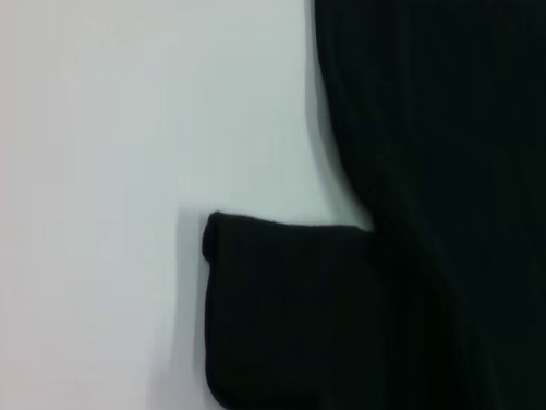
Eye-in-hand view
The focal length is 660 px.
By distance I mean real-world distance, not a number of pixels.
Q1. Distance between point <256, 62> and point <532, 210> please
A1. approximately 16 cm

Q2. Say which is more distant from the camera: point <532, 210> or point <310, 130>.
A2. point <532, 210>

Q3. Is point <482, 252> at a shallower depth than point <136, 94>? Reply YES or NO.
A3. NO

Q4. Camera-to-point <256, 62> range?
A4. approximately 29 cm

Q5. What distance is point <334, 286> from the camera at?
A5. approximately 25 cm

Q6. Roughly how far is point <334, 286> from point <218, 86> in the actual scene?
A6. approximately 9 cm

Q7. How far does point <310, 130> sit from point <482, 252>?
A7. approximately 10 cm

